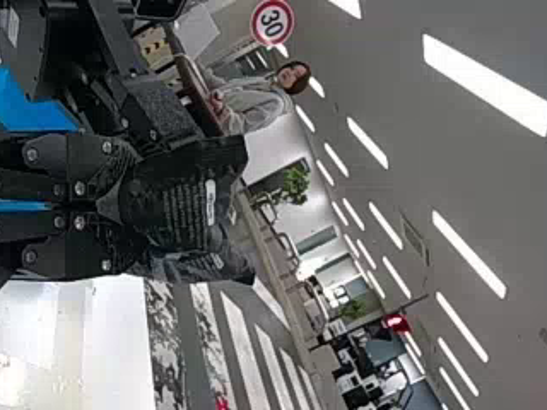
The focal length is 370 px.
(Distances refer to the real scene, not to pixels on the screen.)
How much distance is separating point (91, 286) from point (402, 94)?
433.8 centimetres

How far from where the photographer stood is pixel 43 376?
392mm

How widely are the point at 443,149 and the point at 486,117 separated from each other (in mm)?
970

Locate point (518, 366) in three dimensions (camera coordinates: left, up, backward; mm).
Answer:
(-3187, -2104, -4829)

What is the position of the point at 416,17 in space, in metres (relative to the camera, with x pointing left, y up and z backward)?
(-1.275, 1.677, -3.305)

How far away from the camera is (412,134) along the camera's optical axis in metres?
4.489

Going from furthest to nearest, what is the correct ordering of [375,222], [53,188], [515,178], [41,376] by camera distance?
[375,222] > [515,178] > [41,376] > [53,188]

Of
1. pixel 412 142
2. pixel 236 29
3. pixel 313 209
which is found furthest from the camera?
pixel 313 209

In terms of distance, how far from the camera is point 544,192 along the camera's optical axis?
275.4 centimetres

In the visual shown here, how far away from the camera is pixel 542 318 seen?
12.090ft

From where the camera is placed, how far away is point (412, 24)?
3403mm

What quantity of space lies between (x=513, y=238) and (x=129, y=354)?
380.1cm

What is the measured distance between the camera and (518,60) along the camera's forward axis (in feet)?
7.897

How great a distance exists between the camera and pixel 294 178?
7.914 metres

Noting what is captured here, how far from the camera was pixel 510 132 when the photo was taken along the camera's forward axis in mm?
2794

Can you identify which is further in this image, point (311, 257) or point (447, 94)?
point (311, 257)

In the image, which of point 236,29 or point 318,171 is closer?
point 236,29

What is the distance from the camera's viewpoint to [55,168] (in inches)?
7.13

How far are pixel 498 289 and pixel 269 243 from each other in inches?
181.33

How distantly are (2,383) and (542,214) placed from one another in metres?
3.462

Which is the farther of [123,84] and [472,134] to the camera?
[472,134]

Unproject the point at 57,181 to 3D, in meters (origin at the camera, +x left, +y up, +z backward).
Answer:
(0.107, 0.011, -0.181)

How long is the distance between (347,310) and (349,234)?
1.690 metres
